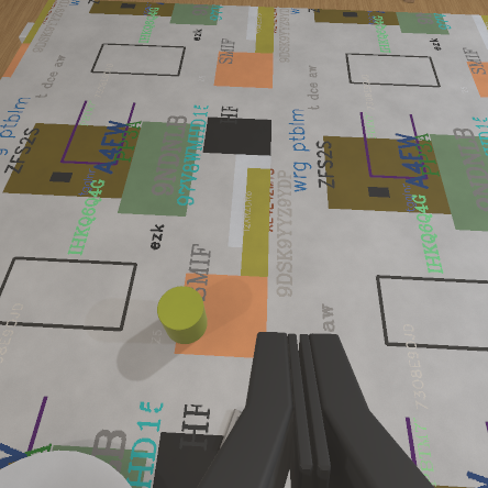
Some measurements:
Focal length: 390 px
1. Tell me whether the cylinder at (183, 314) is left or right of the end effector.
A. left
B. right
A
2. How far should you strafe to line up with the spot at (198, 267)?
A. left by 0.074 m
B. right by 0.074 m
A
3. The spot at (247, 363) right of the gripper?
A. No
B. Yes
A
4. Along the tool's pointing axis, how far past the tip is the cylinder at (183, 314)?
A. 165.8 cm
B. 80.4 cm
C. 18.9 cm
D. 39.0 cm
C
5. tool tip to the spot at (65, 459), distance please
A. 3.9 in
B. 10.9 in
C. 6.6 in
B
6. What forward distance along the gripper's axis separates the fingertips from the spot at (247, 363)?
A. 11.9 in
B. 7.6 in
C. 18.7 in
B
